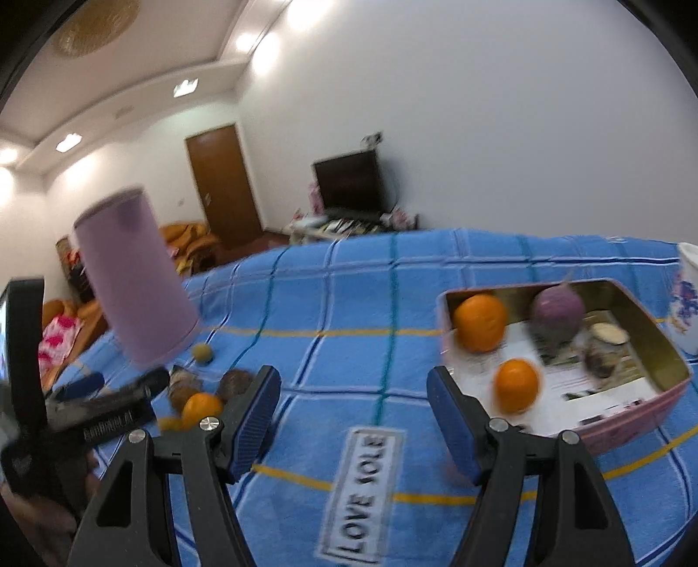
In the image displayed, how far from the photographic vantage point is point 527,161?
89.0cm

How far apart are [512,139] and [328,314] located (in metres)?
1.217

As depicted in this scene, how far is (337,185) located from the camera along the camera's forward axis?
1904mm

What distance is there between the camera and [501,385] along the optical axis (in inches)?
5.81

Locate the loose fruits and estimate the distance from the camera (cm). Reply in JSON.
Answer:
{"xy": [201, 404], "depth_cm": 17.5}

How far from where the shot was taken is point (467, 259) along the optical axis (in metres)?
0.268

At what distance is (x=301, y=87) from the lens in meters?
1.882

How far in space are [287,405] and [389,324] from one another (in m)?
0.126

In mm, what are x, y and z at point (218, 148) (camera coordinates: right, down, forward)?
(-2133, -2436, 3398)

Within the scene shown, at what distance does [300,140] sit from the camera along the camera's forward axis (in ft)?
7.537

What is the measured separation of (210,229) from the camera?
12.362ft

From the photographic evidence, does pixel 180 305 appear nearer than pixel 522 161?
Yes

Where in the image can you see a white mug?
(687, 301)

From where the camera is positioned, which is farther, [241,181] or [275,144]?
[241,181]

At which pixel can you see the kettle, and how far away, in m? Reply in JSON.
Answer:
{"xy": [135, 279], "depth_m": 0.246}

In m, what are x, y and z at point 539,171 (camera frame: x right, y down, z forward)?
(0.827, -0.571, 0.862)

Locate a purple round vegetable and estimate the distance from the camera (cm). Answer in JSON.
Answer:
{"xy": [558, 314], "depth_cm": 16.8}

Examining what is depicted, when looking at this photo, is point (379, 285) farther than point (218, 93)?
No

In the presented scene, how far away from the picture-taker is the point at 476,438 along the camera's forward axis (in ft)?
0.225

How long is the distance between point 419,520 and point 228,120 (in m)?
4.875

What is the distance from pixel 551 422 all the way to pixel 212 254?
3433 mm

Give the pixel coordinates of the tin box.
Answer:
(619, 418)

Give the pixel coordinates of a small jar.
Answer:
(606, 349)
